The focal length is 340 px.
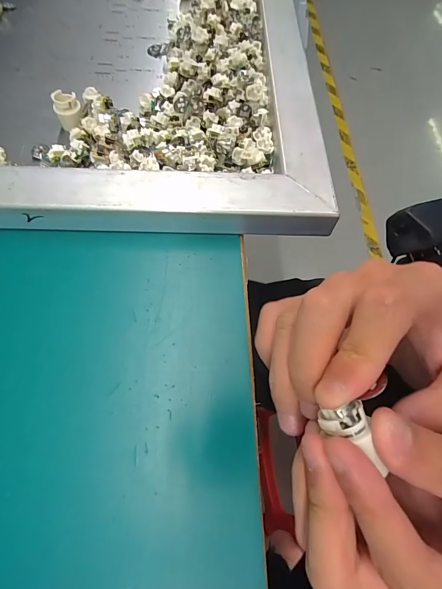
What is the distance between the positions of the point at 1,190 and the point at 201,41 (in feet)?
0.778

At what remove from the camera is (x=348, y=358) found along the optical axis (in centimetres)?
12.5

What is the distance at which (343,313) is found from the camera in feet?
0.434

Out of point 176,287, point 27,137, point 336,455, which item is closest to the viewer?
point 336,455

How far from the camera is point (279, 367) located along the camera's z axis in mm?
153

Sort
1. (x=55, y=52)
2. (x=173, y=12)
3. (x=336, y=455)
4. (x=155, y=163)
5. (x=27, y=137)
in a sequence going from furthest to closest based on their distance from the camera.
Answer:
(x=173, y=12) > (x=55, y=52) > (x=27, y=137) > (x=155, y=163) > (x=336, y=455)

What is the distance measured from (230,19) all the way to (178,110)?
14.9 centimetres

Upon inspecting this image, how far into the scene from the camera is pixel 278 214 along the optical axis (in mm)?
232

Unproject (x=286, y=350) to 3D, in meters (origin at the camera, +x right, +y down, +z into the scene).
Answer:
(0.030, 0.025, 0.152)

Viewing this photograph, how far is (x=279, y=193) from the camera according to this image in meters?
0.238

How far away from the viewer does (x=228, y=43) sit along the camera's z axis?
1.063 ft

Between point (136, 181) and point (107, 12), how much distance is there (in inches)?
11.21

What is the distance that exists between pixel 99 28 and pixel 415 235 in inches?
15.36

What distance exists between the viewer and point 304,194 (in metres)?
0.240

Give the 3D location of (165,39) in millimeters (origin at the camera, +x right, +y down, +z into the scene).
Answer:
(-60, -273, 359)

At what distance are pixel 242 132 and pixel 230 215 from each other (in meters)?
0.096

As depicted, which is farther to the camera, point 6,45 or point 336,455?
point 6,45

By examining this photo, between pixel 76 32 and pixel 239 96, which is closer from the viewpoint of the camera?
pixel 239 96

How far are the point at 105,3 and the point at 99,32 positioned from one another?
0.067m

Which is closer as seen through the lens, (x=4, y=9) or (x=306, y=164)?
(x=306, y=164)

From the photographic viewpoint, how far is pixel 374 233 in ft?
3.856

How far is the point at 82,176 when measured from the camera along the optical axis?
236mm

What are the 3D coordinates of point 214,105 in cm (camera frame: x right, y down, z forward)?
(-0.6, -16.4, 29.2)
